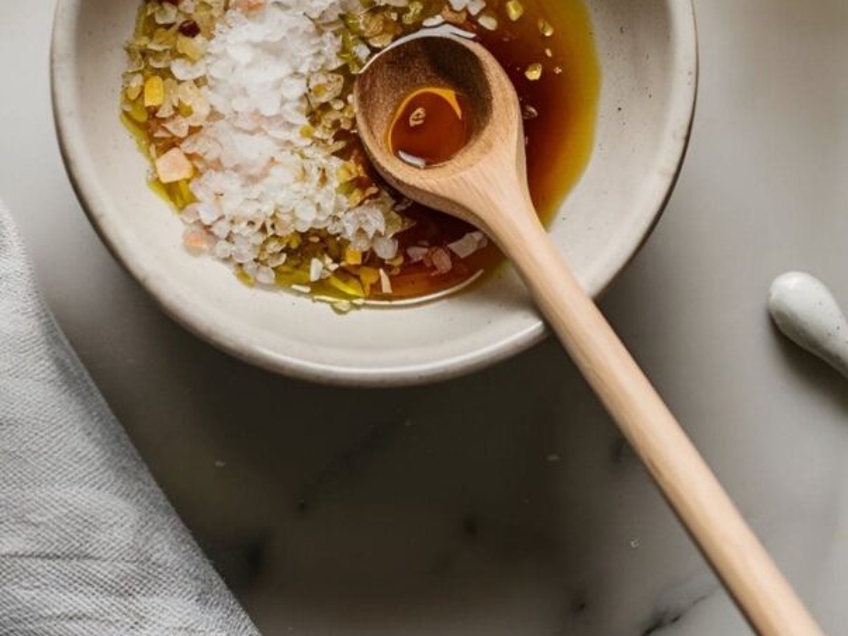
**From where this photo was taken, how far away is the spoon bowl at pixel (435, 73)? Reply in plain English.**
Seen from the camera, the spoon bowl at pixel (435, 73) lies at a depth of 46.0 cm.

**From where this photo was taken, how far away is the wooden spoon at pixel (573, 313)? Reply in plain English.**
Seen from the camera, the wooden spoon at pixel (573, 313) lies at a depth of 41.4 cm.

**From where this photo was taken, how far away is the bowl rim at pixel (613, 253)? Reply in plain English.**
Seen from the camera, the bowl rim at pixel (613, 253) lies at a depth of 42.5 cm.

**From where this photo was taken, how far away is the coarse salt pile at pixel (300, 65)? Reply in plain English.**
Seen from the camera, the coarse salt pile at pixel (300, 65) lies at a depth of 45.5 cm.

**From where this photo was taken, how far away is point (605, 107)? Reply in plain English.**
Seen from the camera, point (605, 107) lies at a depth of 45.6 cm.

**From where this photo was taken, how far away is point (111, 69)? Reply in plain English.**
Seen from the camera, point (111, 69) lies at a depth of 44.9 cm.

